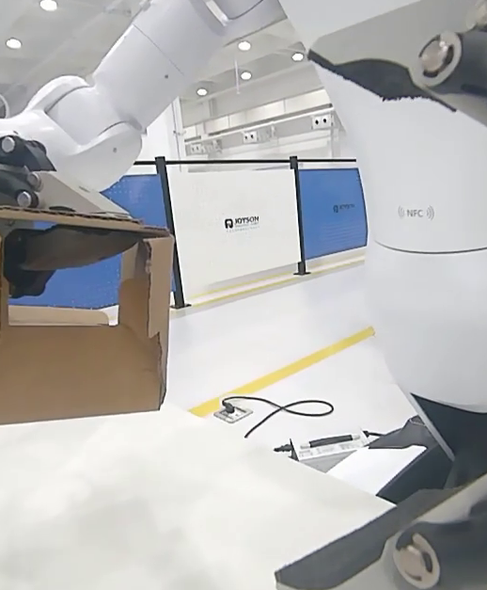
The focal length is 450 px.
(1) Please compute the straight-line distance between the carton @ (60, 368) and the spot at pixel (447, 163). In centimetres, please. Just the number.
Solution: 35.1
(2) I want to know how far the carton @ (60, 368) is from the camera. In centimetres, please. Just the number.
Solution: 18.4
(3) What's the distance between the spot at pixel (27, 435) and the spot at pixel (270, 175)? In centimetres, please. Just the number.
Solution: 348.8
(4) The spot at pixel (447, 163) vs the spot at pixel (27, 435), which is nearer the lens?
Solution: spot at pixel (447, 163)
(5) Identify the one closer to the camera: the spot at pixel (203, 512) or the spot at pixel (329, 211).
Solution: spot at pixel (203, 512)
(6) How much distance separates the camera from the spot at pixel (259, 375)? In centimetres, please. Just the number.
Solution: 219.7
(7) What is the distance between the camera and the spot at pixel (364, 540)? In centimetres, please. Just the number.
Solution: 9.0
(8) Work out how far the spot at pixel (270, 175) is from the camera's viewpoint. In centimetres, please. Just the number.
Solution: 381.4
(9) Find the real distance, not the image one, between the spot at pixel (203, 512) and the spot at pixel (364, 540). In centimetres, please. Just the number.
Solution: 33.7
